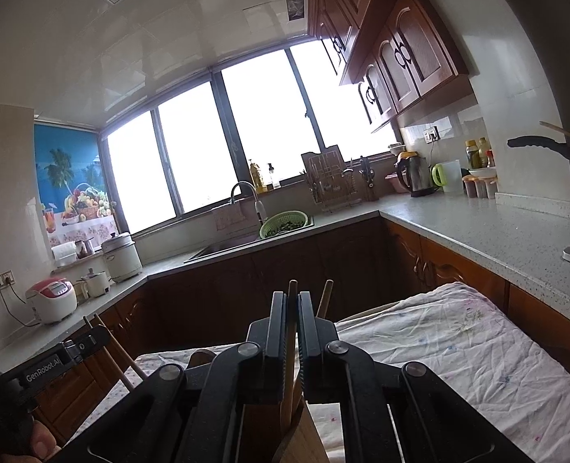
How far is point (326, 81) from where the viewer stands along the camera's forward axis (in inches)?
73.25

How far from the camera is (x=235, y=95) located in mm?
1945

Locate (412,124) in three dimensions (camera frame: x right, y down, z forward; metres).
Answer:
(0.936, -0.790, 1.587)

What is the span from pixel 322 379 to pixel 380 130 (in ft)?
6.963

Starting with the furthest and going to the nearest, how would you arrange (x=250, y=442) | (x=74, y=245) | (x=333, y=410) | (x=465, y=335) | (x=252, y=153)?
1. (x=252, y=153)
2. (x=74, y=245)
3. (x=465, y=335)
4. (x=333, y=410)
5. (x=250, y=442)

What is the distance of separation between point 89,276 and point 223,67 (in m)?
1.960

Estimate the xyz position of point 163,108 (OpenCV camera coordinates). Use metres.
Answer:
(-1.156, -1.163, 2.004)

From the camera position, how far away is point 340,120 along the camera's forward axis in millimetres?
1907

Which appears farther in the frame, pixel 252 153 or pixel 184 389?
pixel 252 153

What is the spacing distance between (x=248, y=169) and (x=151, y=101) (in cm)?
122.9

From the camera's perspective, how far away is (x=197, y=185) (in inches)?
82.87

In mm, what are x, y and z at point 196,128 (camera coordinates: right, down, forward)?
(-787, -910, 2019)

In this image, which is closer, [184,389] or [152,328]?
[184,389]

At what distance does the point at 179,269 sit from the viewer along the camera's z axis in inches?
54.89

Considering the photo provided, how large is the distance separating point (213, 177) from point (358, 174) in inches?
47.07

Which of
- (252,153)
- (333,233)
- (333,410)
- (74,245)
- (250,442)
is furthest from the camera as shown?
(252,153)

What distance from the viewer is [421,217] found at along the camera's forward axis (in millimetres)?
838

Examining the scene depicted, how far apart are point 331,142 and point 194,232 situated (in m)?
1.317

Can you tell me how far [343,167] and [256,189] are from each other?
2.108 ft

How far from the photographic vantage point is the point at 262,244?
52.32 inches

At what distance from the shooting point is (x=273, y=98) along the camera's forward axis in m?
1.928

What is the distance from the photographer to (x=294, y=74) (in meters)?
1.862
